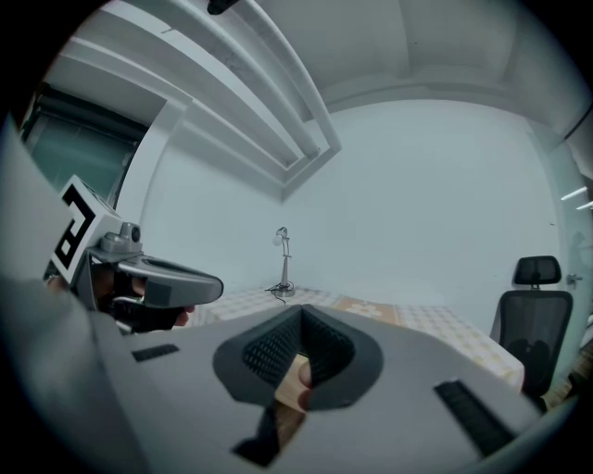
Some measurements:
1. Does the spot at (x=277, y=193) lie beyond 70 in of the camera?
No
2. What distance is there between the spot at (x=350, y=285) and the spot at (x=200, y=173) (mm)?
1118 mm or so.
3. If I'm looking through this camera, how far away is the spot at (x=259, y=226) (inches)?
The camera is 39.9 in from the spot at (x=259, y=226).
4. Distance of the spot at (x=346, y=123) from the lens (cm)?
The camera is 101.7 cm from the spot at (x=346, y=123).
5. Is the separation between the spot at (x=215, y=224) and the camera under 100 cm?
Yes
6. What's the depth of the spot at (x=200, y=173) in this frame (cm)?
About 64.0 cm.
